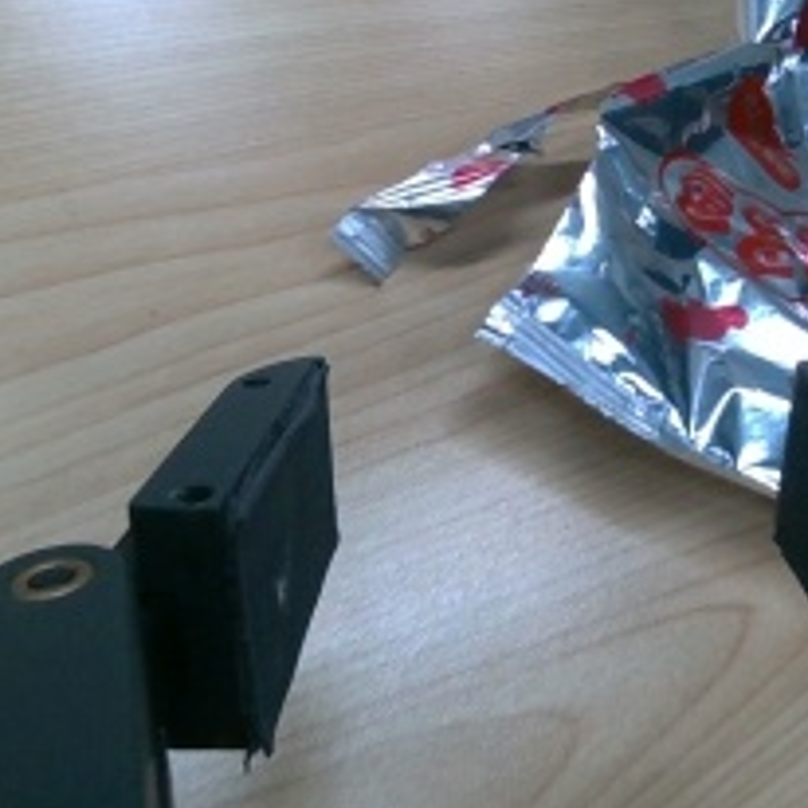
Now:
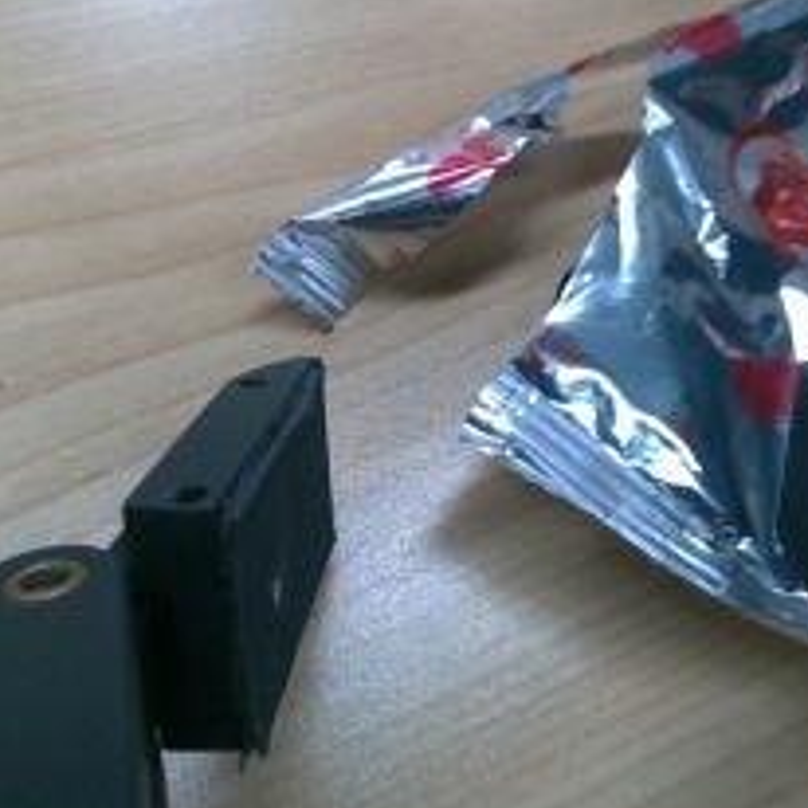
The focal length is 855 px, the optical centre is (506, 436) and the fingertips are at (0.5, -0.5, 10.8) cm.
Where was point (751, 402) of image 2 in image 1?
[674, 328]
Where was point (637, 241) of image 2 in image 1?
[594, 217]
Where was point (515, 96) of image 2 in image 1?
[508, 130]
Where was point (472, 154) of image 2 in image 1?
[480, 165]
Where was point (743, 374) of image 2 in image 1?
[668, 308]
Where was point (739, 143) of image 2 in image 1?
[666, 161]
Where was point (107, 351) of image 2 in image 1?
[226, 293]
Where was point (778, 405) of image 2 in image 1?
[694, 334]
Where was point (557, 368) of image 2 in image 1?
[541, 296]
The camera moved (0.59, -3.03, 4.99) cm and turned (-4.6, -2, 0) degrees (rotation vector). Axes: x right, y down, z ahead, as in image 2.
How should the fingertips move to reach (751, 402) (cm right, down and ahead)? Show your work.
Match in image 1: (674, 328)
Lens distortion: small
Without the rotation = (674, 328) rotated by (4.6, 2, 0) degrees = (708, 256)
Parallax in y = 256 - 402 = -146 px
Pixels from centre = 256 - 436 = -180 px
Depth = (focal length * move down - pixels from centre * move ahead) / parallax = (855 * (-3.03) - (-180) * 4.99) / (-146) = (-2590.65 - (-898.2)) / (-146) = -1692.45 / (-146) = 11.6 cm
Right of the camera = (x - centre x) * depth / focal length = (751 - 506) * 11.6 / 855 = 3.3 cm
Down from the camera = (y - centre y) * depth / focal length = (402 - 436) * 11.6 / 855 = -0.5 cm
From the fingertips = (right, down, depth) - fingertips = (3.3, -0.5, 11.6) - (0.5, -0.5, 10.8) = (2.8, 0.0, 0.8) cm
Would the fingertips close on that exact spot? maybe
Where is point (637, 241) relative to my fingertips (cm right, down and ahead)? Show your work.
Match in image 1: (594, 217)
Lens distortion: small
Without the rotation = (594, 217) rotated by (4.6, 2, 0) degrees = (627, 141)
Parallax in y = 141 - 241 = -100 px
Pixels from centre = 141 - 436 = -295 px
Depth = (focal length * move down - pixels from centre * move ahead) / parallax = (855 * (-3.03) - (-295) * 4.99) / (-100) = (-2590.65 - (-1472.05)) / (-100) = -1118.6 / (-100) = 11.2 cm
Right of the camera = (x - centre x) * depth / focal length = (637 - 506) * 11.2 / 855 = 1.7 cm
Down from the camera = (y - centre y) * depth / focal length = (241 - 436) * 11.2 / 855 = -2.6 cm
From the fingertips = (right, down, depth) - fingertips = (1.7, -2.6, 11.2) - (0.5, -0.5, 10.8) = (1.2, -2.1, 0.4) cm
Would the fingertips close on that exact spot? no
